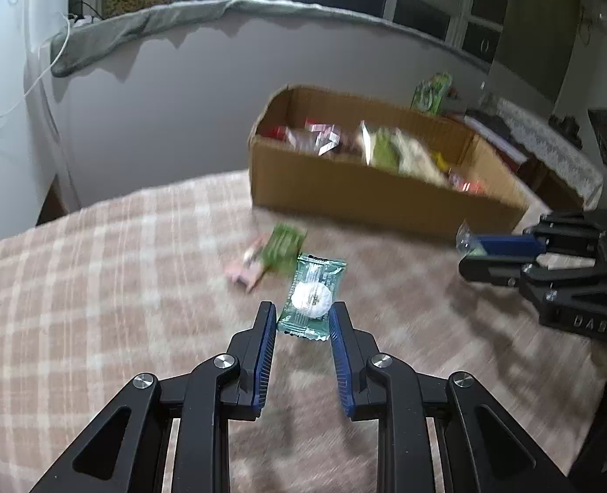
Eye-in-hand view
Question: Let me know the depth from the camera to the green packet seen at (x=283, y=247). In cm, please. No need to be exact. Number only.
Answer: 19

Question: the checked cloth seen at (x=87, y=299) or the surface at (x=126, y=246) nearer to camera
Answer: checked cloth seen at (x=87, y=299)

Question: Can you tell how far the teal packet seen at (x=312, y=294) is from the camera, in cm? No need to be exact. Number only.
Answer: 13

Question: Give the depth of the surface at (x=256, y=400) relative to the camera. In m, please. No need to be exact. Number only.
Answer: 0.07

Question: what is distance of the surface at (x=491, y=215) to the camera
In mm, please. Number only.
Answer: 192

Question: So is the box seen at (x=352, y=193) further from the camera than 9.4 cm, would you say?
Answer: Yes

